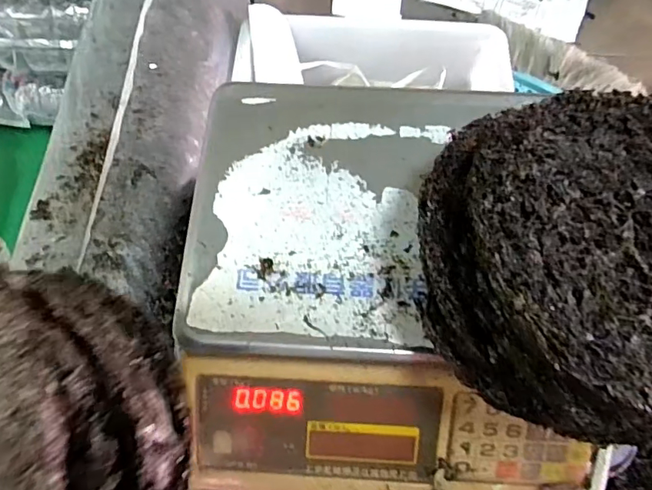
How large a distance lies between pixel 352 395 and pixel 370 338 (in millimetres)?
55

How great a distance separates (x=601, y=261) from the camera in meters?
0.277

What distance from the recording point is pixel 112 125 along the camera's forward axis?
0.547m

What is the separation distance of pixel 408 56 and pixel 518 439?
1.838 feet

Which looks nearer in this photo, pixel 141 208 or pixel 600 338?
pixel 600 338

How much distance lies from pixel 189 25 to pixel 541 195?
51.7cm

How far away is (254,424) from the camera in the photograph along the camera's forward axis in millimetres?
388

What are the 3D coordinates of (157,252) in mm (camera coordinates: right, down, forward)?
(-170, 8, 515)

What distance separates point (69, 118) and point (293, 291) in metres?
0.379

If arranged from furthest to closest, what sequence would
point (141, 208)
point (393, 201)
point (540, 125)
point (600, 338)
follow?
point (141, 208)
point (393, 201)
point (540, 125)
point (600, 338)

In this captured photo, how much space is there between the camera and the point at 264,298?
0.365 meters

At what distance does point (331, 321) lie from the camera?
0.358 metres

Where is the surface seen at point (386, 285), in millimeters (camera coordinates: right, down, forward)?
(43, 30, 370)

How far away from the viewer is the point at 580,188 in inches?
11.68

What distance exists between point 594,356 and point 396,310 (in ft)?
0.440

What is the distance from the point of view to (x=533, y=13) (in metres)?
0.871

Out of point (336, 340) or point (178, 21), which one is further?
point (178, 21)

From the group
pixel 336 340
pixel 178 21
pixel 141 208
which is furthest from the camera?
pixel 178 21

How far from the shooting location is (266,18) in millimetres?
702

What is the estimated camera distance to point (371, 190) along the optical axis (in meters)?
0.402

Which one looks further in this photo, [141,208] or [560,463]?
[141,208]

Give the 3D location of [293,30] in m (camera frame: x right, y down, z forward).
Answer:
(-0.048, -0.310, 0.754)

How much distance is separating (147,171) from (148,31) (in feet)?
0.596
